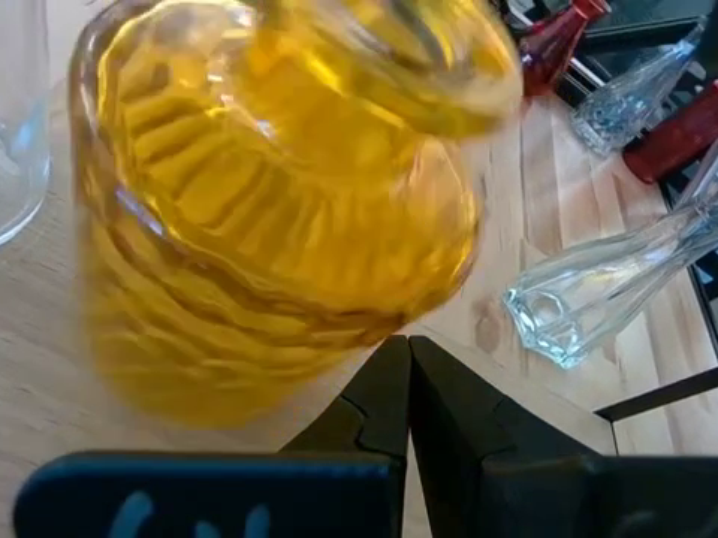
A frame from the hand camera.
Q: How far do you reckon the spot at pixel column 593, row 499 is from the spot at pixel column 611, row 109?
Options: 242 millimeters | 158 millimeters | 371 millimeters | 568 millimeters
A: 568 millimeters
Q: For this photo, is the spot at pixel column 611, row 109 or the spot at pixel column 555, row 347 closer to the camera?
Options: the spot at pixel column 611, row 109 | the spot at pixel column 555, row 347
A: the spot at pixel column 555, row 347
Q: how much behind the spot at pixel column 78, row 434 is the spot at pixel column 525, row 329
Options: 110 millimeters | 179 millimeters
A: 179 millimeters
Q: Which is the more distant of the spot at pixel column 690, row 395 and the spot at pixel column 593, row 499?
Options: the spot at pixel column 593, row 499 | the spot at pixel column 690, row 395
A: the spot at pixel column 690, row 395
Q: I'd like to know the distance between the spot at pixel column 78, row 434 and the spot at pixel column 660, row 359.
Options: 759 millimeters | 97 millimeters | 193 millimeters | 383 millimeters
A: 383 millimeters
